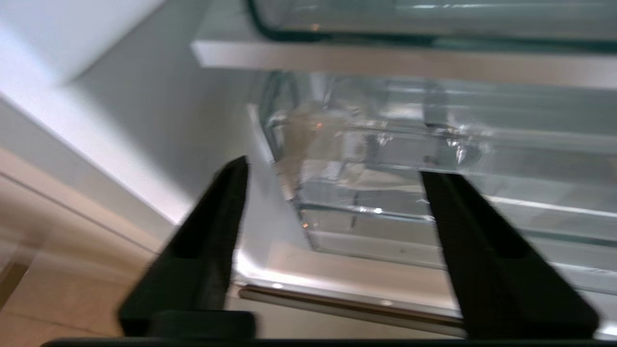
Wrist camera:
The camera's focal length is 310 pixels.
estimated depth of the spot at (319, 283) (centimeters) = 25
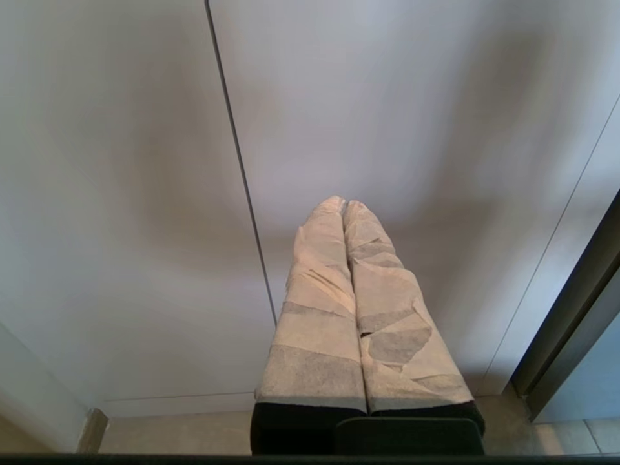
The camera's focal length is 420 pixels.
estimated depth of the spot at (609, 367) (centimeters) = 80
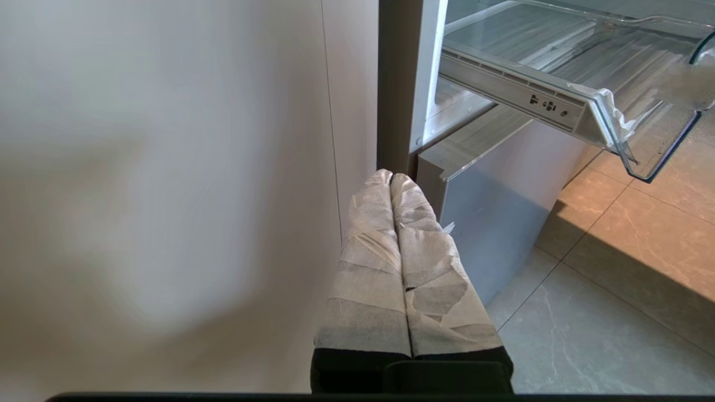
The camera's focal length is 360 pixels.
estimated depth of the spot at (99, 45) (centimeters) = 20
